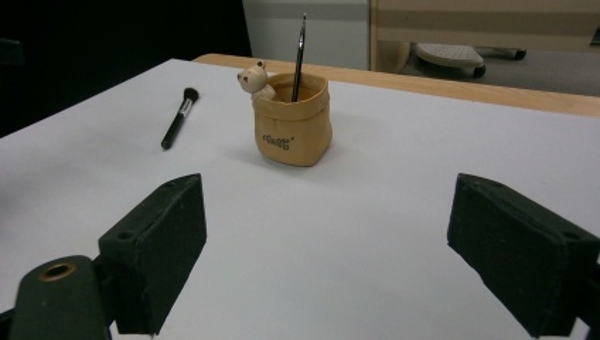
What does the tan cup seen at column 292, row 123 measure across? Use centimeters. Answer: 7.5 cm
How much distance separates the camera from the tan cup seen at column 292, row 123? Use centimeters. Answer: Roughly 29.2 cm from the viewpoint.
